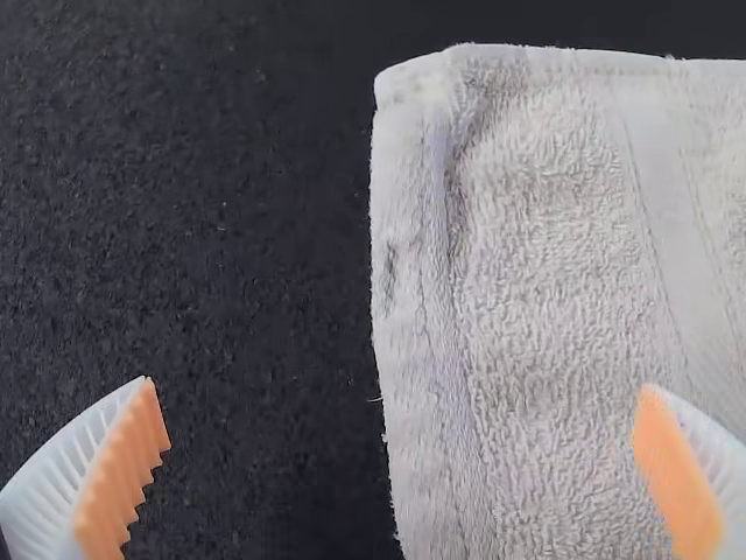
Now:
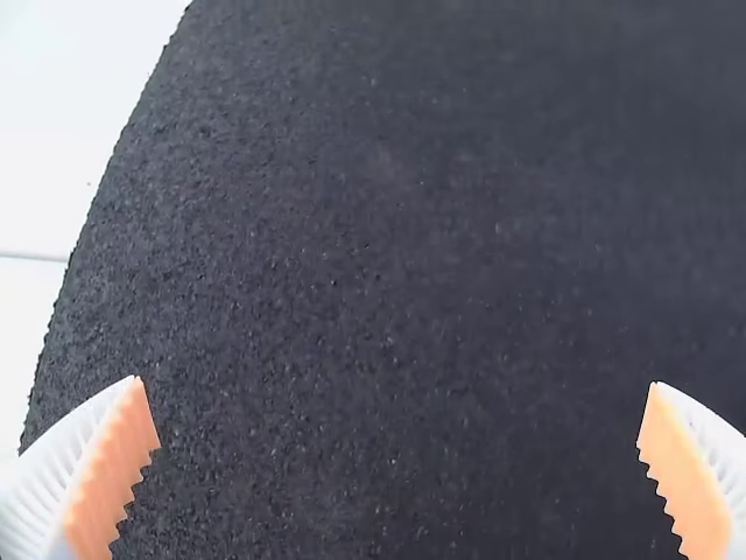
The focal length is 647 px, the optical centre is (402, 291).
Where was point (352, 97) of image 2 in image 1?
[27, 247]
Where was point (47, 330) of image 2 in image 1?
out of view
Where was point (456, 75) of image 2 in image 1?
[165, 149]
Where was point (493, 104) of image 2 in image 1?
[219, 195]
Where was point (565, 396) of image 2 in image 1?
out of view
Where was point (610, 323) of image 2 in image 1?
out of view
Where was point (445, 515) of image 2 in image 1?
out of view
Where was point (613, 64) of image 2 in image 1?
[459, 25]
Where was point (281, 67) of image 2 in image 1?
out of view
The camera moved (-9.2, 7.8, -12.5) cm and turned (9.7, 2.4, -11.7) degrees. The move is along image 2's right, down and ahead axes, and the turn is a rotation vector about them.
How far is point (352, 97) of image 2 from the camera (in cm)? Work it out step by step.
In image 1: (27, 247)
Lens distortion: too large to triangulate
Estimated depth ≈ 28.0 cm
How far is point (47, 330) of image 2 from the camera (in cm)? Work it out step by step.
In image 1: out of view, so can't triangulate
Estimated depth ≈ 21.4 cm
